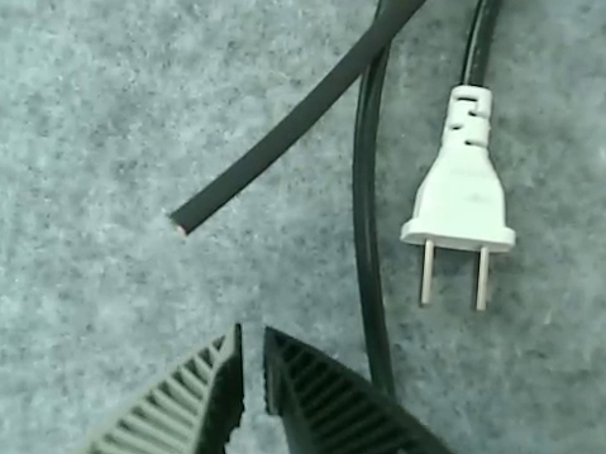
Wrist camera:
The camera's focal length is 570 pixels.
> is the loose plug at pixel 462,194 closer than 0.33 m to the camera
yep
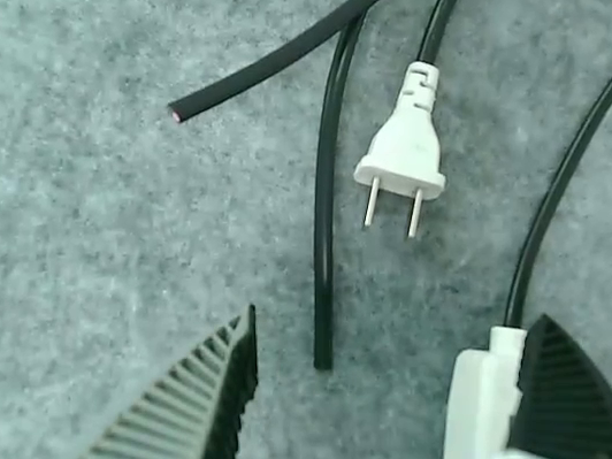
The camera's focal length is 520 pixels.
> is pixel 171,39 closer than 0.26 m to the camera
yep
